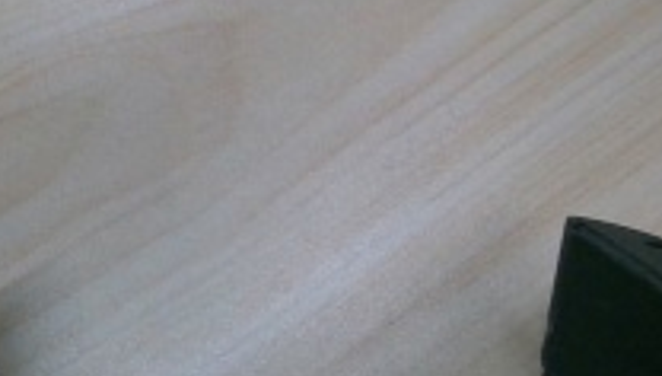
Given the point at (253,176) and the point at (373,36), return the one closer to the camera. Tell me briefly.
Answer:
The point at (253,176) is closest.
Check if the point at (246,320) is closer to camera than the point at (424,186). Return a boolean.
Answer:
true
From this vantage point, how far off is the point at (173,326)? Tell me briefly.
Answer:
Roughly 4.5 inches.
Checking: how far is the point at (526,243) from my camera right now? Tell me briefly.
Answer:
Looks like 5.4 inches.
Compute the depth of the point at (154,262) in camera coordinates. Tell me briefly.
Answer:
4.7 inches or so.
Tell me the distance between the point at (154,262) and the point at (173,326). Tell me briefly.
Answer:
That's roughly 0.5 inches.
Now find how far the point at (246,320) is from the point at (526,243). Tell me briefly.
Answer:
Estimated: 2.2 inches.
